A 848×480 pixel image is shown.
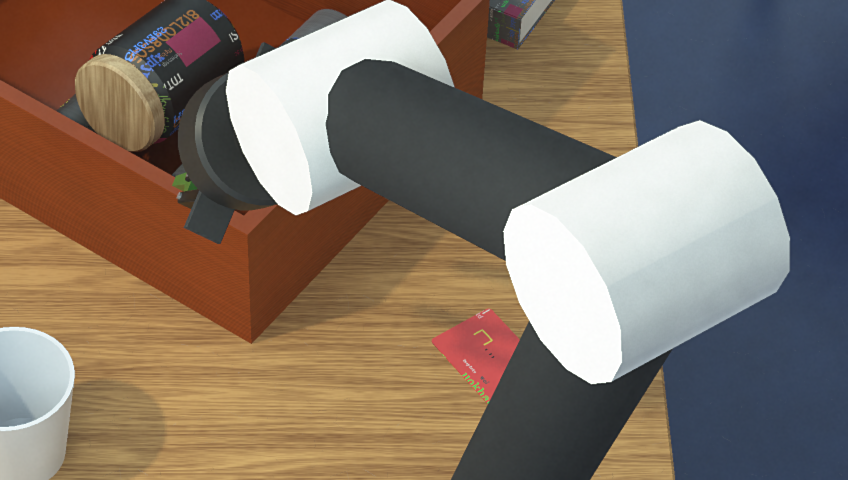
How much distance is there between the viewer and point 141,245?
5.499 feet

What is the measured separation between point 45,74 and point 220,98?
509mm

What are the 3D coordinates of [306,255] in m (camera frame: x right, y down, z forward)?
(-0.085, 0.011, 1.684)

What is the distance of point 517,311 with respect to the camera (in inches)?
66.97

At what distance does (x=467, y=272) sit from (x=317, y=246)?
0.380ft

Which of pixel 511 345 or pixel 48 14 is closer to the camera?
pixel 511 345

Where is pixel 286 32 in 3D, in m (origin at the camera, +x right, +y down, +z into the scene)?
(-0.111, -0.168, 1.880)

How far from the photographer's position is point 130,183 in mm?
1630

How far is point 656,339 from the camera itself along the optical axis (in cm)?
100.2

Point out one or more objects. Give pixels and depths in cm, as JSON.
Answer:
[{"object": "jar", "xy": [155, 71], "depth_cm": 167.5}]

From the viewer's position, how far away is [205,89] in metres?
1.377

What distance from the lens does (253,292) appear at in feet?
5.363

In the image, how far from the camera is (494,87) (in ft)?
6.072

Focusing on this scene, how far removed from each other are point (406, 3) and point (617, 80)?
189 mm

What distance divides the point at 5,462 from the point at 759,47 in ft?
4.830

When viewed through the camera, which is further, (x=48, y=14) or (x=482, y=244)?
(x=48, y=14)

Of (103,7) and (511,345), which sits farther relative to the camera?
(103,7)

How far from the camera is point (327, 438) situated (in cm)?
162.0
